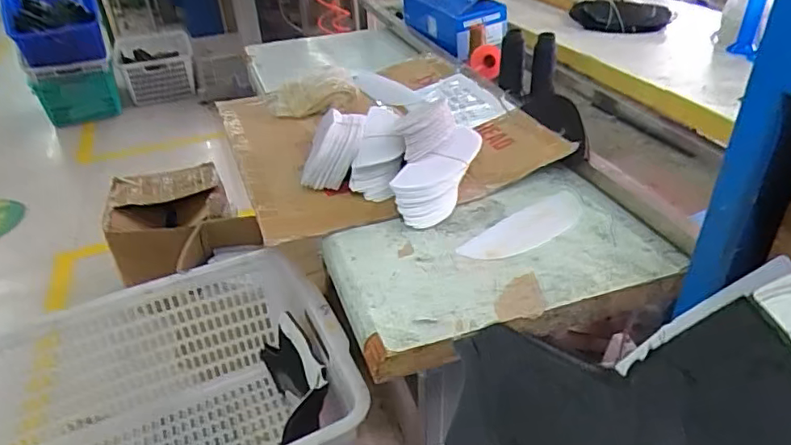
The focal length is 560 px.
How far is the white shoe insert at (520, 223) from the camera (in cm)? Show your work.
Edges: (461, 255), (578, 197)
Physical span: about 17.6 cm
Span in pixels = sqrt((578 - 461)^2 + (255 - 197)^2) = 131 px
Depth = focal length * physical span / span in pixels = 560 * 17.6 / 131 = 75.2 cm
